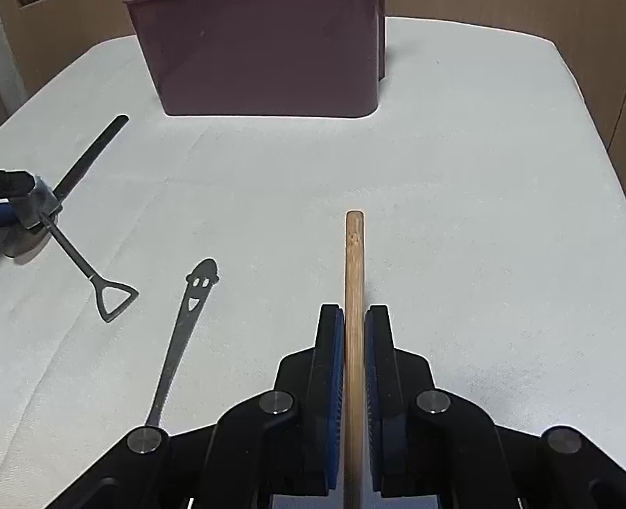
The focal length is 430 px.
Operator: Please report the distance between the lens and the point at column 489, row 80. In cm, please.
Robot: 30.9
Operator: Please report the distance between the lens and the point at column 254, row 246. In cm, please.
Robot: 22.3
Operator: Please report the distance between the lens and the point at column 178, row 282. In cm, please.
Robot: 21.3
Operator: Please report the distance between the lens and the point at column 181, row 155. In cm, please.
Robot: 28.6
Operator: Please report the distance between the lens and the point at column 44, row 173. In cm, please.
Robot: 30.2
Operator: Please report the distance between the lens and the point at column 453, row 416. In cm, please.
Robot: 7.5
